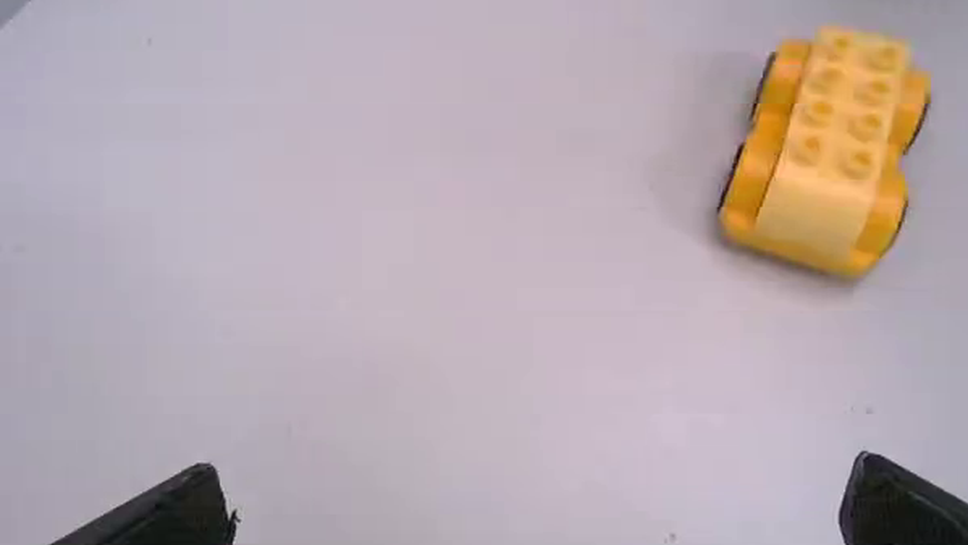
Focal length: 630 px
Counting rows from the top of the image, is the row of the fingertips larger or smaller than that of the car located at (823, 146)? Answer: Larger.
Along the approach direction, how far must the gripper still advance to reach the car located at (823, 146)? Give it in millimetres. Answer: 138 mm.
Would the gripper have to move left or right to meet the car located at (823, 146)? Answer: Right.
